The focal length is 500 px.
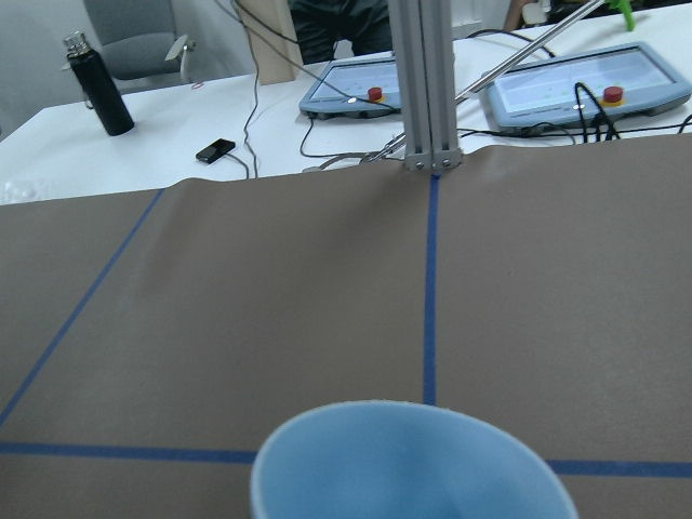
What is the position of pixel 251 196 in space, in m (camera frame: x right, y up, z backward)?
(-0.129, 0.083, -0.676)

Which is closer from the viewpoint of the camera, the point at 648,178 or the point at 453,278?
the point at 453,278

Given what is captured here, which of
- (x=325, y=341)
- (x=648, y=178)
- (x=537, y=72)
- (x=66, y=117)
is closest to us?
(x=325, y=341)

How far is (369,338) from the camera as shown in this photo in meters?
0.45

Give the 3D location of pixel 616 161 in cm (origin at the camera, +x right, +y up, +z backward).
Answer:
(30.9, 11.0, -56.9)

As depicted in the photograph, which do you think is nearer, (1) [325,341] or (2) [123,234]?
(1) [325,341]

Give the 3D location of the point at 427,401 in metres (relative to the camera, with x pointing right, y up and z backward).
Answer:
(0.064, -0.113, -0.391)

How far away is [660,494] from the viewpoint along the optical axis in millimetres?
310

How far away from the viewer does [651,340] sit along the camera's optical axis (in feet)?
1.29

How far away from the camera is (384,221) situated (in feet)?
1.89

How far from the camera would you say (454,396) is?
39.0 centimetres

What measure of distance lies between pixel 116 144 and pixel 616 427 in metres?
1.16

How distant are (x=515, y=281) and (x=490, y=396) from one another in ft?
0.42

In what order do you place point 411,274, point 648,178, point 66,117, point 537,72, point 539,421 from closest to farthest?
point 539,421, point 411,274, point 648,178, point 537,72, point 66,117

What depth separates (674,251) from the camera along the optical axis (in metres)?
0.46

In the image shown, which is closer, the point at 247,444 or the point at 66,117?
the point at 247,444

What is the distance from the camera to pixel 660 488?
312 mm

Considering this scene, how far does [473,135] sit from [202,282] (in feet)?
1.79

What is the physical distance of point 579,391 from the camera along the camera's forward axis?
1.221ft

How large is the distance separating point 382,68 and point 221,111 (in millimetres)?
390

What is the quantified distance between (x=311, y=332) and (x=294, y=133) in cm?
63.8

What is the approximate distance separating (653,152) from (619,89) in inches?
10.56

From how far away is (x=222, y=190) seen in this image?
0.70 m
